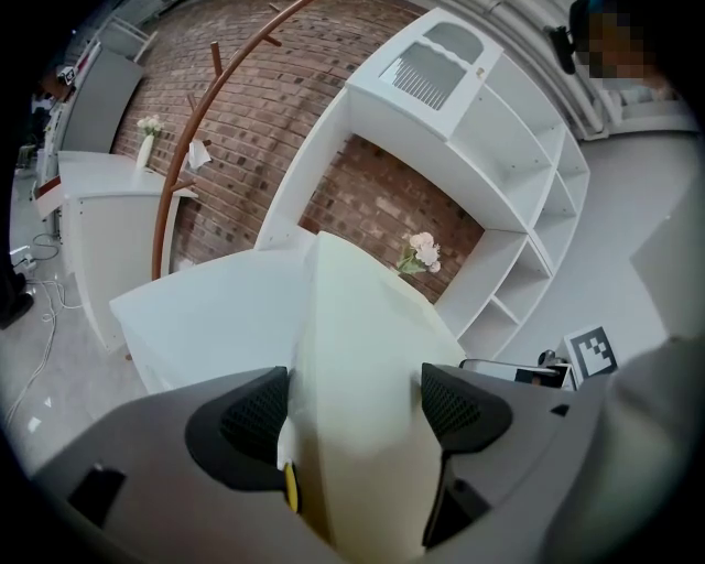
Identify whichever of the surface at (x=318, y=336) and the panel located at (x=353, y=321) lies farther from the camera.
The farther one is the panel located at (x=353, y=321).
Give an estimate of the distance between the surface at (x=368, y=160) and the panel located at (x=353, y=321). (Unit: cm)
Approximately 72.4cm.
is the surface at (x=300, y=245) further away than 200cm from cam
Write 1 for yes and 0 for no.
0
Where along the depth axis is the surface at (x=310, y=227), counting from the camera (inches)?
Its depth is about 27.0in.
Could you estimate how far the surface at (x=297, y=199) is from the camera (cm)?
It's 48.7cm away.
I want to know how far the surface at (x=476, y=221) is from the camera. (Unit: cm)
Roughly 66.9cm.
